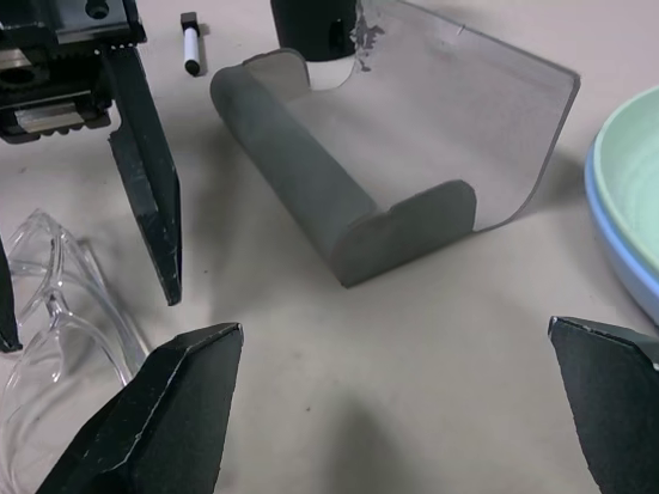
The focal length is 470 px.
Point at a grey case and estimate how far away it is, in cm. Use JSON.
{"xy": [384, 133], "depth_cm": 22.8}
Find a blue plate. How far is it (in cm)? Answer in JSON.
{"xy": [635, 294], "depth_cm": 14.5}
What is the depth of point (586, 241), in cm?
17.4
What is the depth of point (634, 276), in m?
0.140
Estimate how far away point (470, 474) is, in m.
0.118
